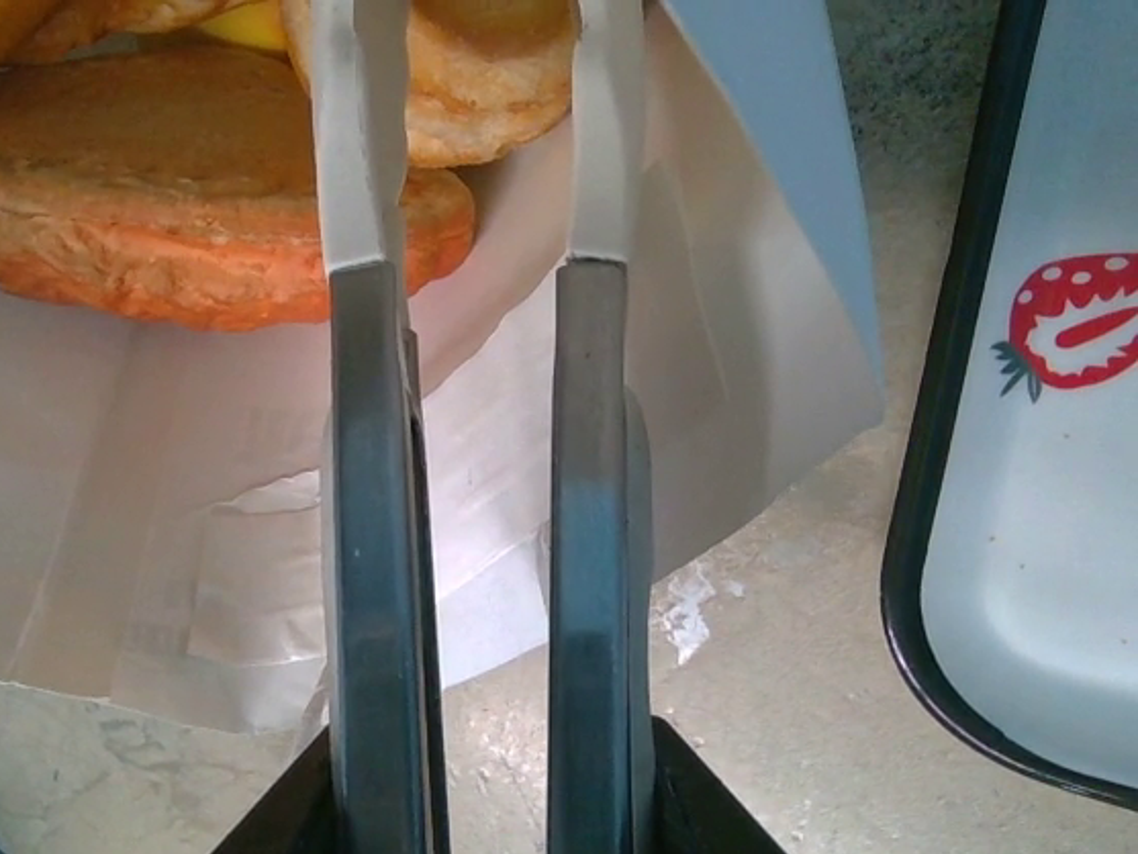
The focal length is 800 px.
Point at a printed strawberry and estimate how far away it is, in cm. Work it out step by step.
Pixel: (1071, 338)
Edges: (1065, 260), (1065, 389)
Span in pixels = 389 - 260 = 129 px
Actual span ≈ 3.0 cm
Distance = focal length · actual span / span in pixels = 800 · 3.0 / 129 = 18.6 cm
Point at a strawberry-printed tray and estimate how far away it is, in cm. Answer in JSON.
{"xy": [1012, 540], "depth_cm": 19.5}
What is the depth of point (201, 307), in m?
0.17
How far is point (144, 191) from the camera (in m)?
0.16
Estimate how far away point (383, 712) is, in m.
0.07
